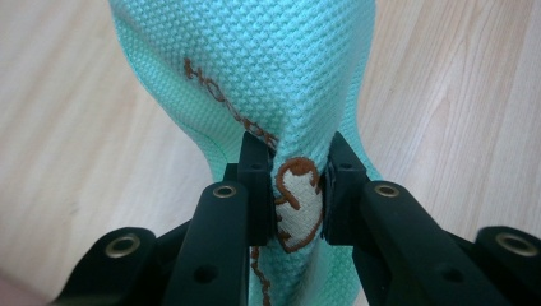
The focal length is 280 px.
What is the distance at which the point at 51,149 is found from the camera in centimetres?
22.6

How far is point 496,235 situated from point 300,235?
49 mm

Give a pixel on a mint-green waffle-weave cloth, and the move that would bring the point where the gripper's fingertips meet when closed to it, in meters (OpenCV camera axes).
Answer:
(274,77), offset (-0.009, -0.024, -0.032)

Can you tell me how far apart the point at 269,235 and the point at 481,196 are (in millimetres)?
169

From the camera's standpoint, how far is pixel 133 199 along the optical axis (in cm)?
21.0

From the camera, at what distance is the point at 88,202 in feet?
0.70

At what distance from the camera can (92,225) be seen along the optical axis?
20.9cm

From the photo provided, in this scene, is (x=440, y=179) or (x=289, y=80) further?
(x=440, y=179)

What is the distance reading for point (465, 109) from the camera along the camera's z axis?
19.5cm

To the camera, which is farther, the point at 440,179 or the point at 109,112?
the point at 109,112

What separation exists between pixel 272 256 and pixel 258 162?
0.03m

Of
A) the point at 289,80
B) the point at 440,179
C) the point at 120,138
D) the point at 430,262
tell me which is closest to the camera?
the point at 430,262

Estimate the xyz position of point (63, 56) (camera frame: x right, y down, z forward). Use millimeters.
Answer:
(-185, -86, 245)

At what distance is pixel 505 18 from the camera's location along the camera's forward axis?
0.673 feet

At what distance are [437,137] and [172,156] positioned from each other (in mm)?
193

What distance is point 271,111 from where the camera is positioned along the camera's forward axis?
0.276ft

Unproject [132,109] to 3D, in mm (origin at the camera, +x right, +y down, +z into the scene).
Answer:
(-113, -36, 226)

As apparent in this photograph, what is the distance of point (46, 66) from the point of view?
9.63 inches
